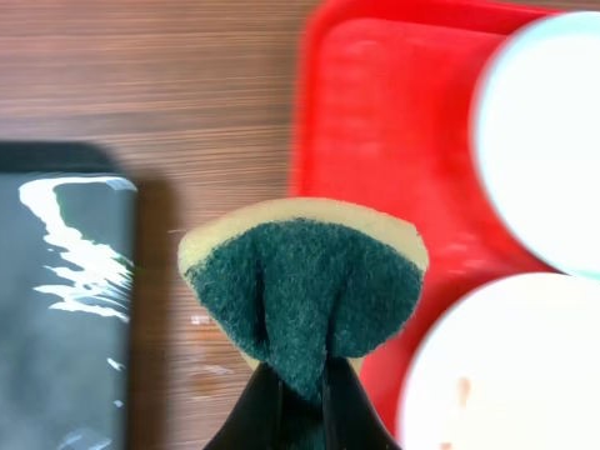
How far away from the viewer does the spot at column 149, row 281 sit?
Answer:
around 9.7 inches
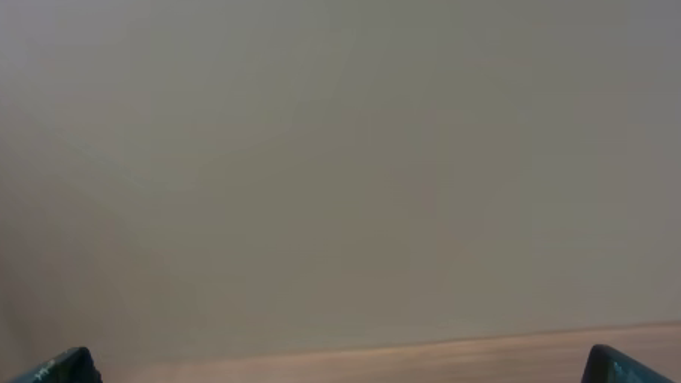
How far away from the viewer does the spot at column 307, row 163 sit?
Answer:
around 22.9 inches
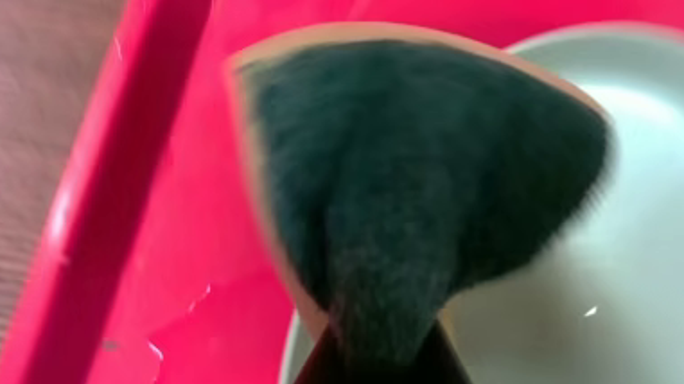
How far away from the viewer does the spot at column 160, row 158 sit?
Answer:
around 5.3 inches
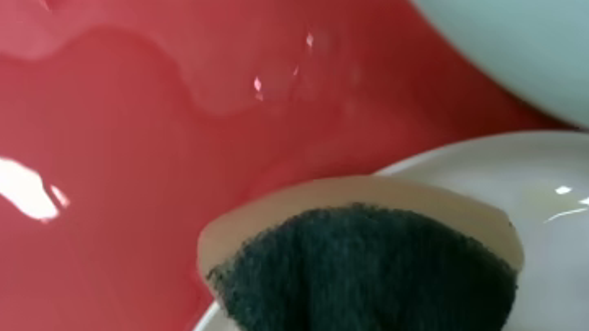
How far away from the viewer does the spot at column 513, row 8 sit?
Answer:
around 4.9 inches
